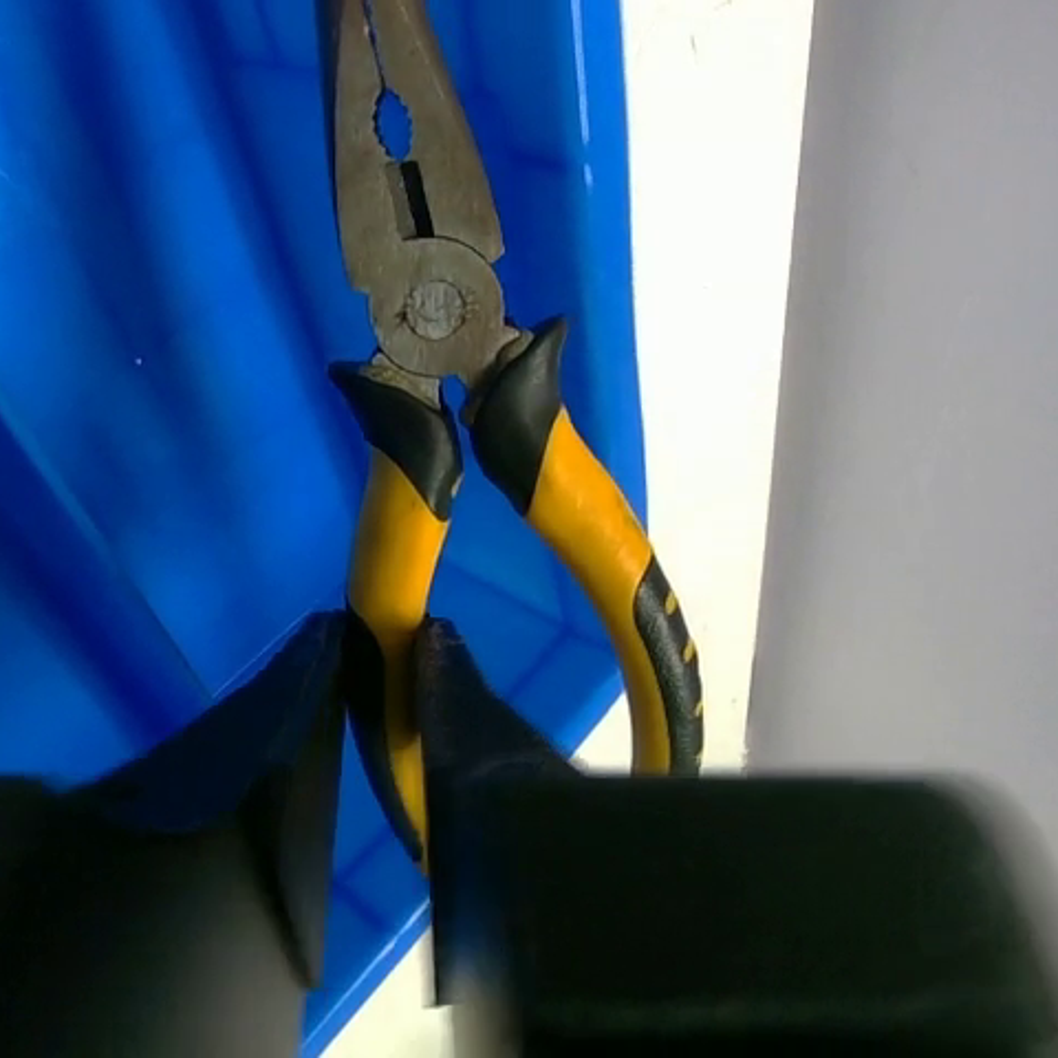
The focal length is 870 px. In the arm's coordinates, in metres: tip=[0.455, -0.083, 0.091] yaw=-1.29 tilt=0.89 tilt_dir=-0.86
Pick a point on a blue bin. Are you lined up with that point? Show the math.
Blue bin: pixel (45, 452)
Spot straight below the gripper: (148, 500)
Error right in the picture ≈ -0.020 m
Error up in the picture ≈ 0.018 m
Picture right, in the arm's axes = (cos(yaw), sin(yaw)) = (cos(-1.29), sin(-1.29)) = (0.277, -0.961)
Picture up, in the arm's axes = (-sin(yaw), cos(yaw)) = (0.961, 0.277)
Move = error right × picture right + error up × picture up = -0.020 × (0.277, -0.961) + 0.018 × (0.961, 0.277) = (0.012, 0.024) m
Target = tip + move = (0.455, -0.083) + (0.012, 0.024) = (0.467, -0.059) m
Length of the move = √(0.012² + 0.024²) = 0.027 m
Lined up (within 0.02 m)? 0.027 ≥ 0.02, so no
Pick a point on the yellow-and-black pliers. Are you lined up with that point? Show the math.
Yellow-and-black pliers: pixel (417, 219)
Spot straight below the gripper: (148, 500)
Error right in the picture ≈ 0.000 m
Error up in the picture ≈ 0.070 m
Picture right, in the arm's axes = (cos(yaw), sin(yaw)) = (cos(-1.29), sin(-1.29)) = (0.277, -0.961)
Picture up, in the arm's axes = (-sin(yaw), cos(yaw)) = (0.961, 0.277)
Move = error right × picture right + error up × picture up = 0.000 × (0.277, -0.961) + 0.070 × (0.961, 0.277) = (0.067, 0.019) m
Target = tip + move = (0.455, -0.083) + (0.067, 0.019) = (0.522, -0.064) m
Length of the move = √(0.067² + 0.019²) = 0.070 m
Lined up (within 0.02 m)? 0.070 ≥ 0.02, so no
